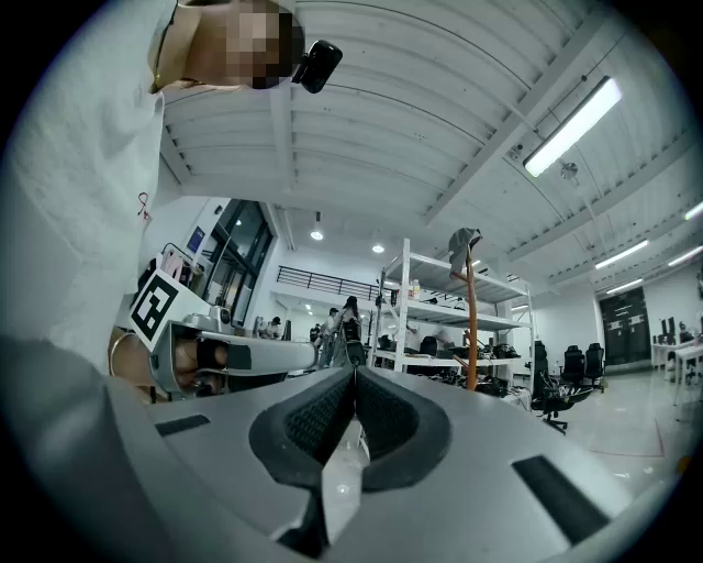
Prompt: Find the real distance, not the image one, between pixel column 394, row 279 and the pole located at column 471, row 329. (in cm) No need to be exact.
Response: Roughly 126 cm.

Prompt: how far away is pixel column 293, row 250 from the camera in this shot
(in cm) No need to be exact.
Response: Roughly 707 cm.

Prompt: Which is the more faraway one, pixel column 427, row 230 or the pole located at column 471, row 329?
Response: Pixel column 427, row 230.

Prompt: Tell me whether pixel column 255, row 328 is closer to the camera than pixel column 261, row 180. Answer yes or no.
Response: No.

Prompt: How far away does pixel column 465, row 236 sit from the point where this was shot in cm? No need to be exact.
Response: Roughly 72 cm.

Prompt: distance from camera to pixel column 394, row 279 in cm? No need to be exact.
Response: Roughly 184 cm.

